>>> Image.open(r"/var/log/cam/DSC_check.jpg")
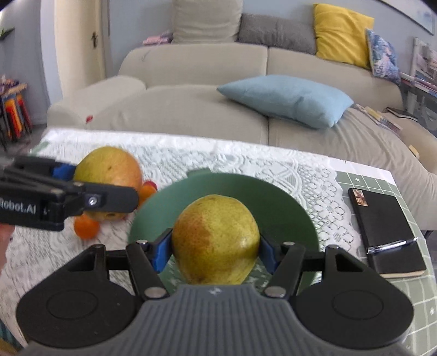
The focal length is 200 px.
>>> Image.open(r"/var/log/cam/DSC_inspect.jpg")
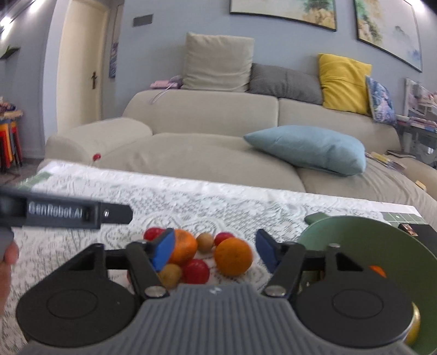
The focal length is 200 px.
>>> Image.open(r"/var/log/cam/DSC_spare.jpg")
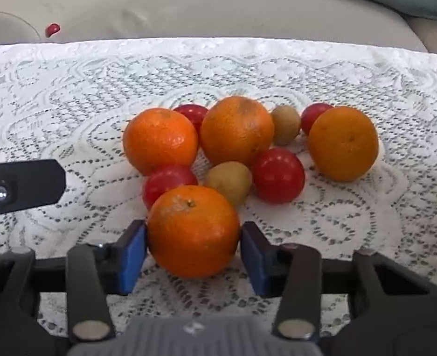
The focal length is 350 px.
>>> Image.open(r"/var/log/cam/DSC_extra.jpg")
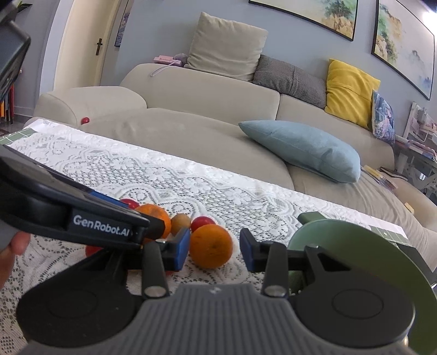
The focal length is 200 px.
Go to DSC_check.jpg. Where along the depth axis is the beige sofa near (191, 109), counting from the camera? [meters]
0.69 m
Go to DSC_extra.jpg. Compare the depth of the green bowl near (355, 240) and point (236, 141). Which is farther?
point (236, 141)
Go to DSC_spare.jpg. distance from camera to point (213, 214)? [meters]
0.14 m
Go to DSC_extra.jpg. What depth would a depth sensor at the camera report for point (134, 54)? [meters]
1.21 m
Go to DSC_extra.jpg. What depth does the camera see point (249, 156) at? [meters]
0.60 m
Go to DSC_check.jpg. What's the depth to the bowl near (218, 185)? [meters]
0.27 m
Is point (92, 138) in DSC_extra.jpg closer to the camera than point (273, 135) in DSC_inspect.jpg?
yes
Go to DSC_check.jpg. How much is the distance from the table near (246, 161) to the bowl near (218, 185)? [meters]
0.19 m
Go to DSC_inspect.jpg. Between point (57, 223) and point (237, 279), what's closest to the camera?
point (57, 223)
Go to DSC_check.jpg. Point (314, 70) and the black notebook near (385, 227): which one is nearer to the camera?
the black notebook near (385, 227)
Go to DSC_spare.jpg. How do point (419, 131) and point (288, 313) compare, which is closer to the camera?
point (288, 313)
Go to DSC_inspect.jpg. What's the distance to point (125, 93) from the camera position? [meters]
1.38 m
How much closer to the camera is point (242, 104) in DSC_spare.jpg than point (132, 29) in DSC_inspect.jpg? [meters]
0.98 m
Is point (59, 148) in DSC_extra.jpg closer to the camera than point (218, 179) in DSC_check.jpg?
no
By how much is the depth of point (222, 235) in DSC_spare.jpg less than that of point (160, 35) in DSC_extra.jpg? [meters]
1.00 m
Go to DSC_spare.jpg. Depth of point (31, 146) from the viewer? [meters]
0.27 m
